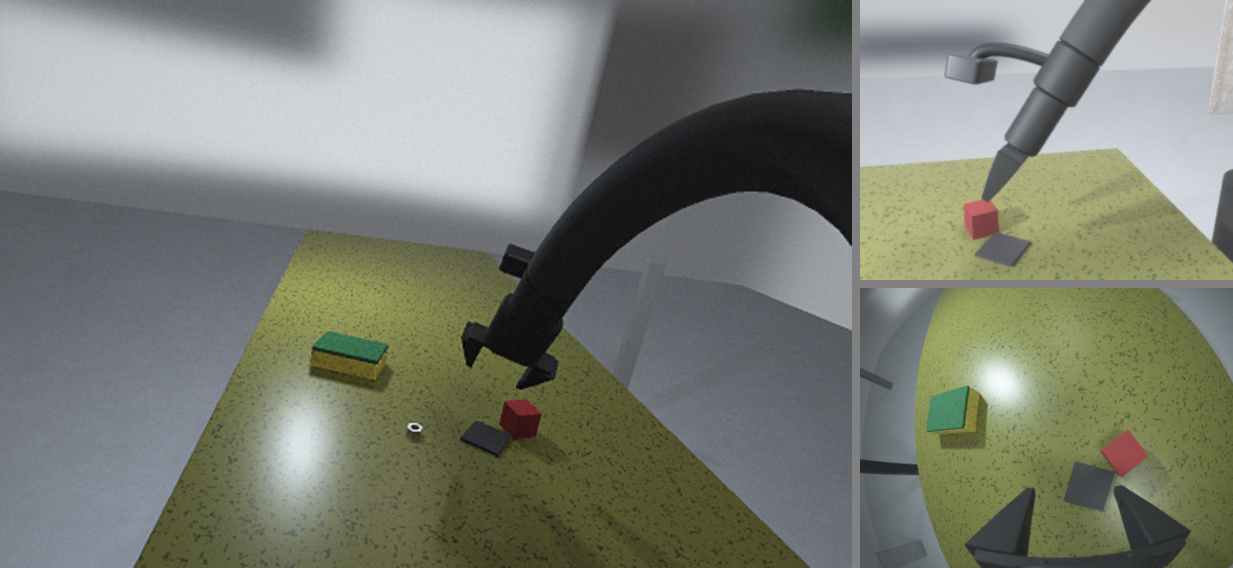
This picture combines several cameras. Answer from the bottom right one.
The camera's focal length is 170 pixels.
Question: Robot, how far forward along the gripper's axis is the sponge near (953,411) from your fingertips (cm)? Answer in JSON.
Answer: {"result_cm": 11.4}

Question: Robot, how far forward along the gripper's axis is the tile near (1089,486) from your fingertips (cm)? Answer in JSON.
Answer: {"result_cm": 5.8}

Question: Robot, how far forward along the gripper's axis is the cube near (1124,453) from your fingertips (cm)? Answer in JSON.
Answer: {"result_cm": 4.4}

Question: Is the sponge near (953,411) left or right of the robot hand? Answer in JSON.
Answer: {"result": "left"}

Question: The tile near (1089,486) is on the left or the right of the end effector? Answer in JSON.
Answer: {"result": "right"}

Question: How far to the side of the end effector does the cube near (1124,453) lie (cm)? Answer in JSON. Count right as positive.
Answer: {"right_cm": 5.0}

